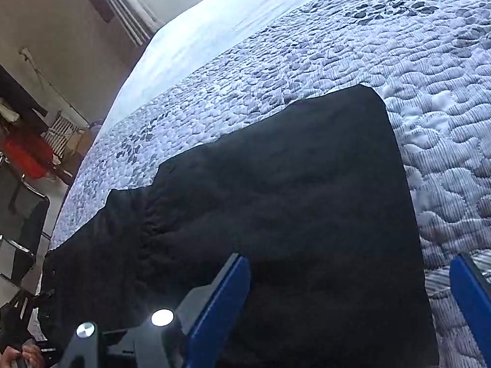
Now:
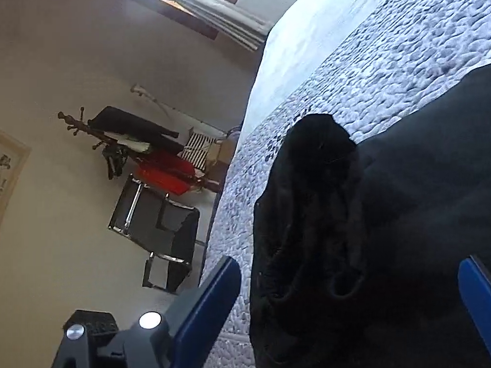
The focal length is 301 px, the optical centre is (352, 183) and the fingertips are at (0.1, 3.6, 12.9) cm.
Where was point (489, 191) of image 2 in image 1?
[282, 202]
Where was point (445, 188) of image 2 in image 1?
[248, 193]
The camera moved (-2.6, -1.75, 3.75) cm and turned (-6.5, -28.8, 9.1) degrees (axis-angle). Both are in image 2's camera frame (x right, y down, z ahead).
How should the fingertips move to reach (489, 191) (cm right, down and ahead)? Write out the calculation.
Same point in image 1: (282, 202)
Lens distortion: too large to triangulate
Depth ≈ 17.6 cm
Right of the camera ≈ 8.7 cm
Down from the camera ≈ 0.5 cm
Offset = (right, down, depth) - fingertips = (8.7, 0.5, 17.6) - (0.1, 3.6, 12.9) = (8.6, -3.1, 4.7) cm
Is that point where the fingertips would close? no
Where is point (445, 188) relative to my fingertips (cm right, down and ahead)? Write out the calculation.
Same point in image 1: (248, 193)
Lens distortion: too large to triangulate
Depth ≈ 20.1 cm
Right of the camera ≈ 6.5 cm
Down from the camera ≈ 0.3 cm
Offset = (right, down, depth) - fingertips = (6.5, 0.3, 20.1) - (0.1, 3.6, 12.9) = (6.4, -3.3, 7.2) cm
Is that point where the fingertips would close? no
